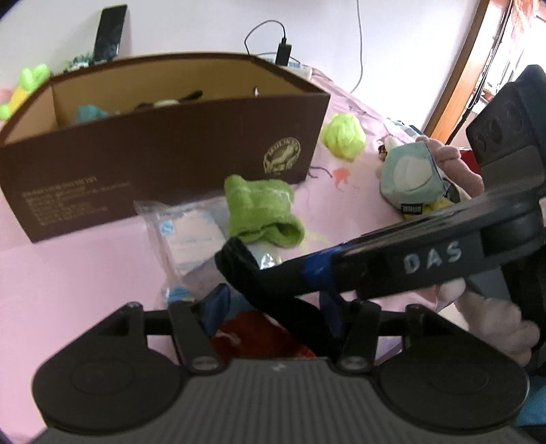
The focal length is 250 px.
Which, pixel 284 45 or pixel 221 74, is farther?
pixel 284 45

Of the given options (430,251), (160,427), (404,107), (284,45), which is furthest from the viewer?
(404,107)

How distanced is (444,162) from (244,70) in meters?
0.332

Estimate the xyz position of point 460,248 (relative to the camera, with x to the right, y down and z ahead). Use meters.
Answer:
(0.055, 0.007, 0.064)

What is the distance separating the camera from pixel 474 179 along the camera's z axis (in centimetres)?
27.5

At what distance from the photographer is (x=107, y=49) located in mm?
384

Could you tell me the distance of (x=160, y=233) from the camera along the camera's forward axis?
0.171 m

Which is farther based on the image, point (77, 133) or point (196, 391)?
point (77, 133)

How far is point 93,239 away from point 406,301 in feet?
0.932

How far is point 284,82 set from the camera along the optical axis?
274mm

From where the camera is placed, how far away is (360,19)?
65.8 centimetres

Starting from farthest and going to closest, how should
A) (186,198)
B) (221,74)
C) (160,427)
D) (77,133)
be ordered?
(221,74), (186,198), (77,133), (160,427)

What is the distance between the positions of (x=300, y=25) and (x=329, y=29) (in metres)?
0.115

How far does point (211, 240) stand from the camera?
18.3cm

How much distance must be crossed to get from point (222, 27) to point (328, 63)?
1.328ft

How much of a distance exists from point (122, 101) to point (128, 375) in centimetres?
36.0

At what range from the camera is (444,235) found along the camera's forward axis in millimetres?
66

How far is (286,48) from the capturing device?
1.844 feet

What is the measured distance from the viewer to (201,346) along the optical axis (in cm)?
6.6

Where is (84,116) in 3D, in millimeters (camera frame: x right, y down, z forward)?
(-250, -140, 226)

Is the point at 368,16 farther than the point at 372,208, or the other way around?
the point at 368,16

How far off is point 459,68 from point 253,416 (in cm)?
167.1

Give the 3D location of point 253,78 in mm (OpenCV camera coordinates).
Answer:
(-44, -223, 337)
